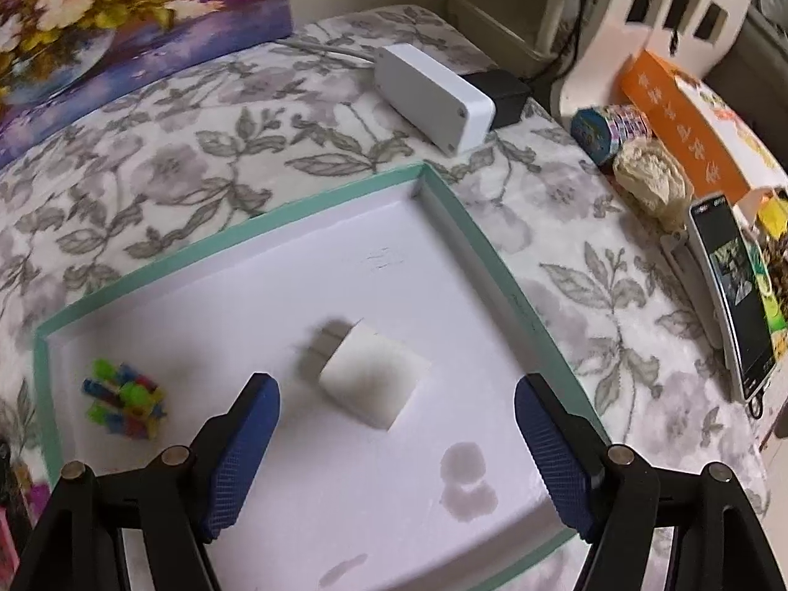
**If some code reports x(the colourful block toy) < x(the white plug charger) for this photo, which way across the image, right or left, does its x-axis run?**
right

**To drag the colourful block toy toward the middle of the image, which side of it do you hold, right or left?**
right

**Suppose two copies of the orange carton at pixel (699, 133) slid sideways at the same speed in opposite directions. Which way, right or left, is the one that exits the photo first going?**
right

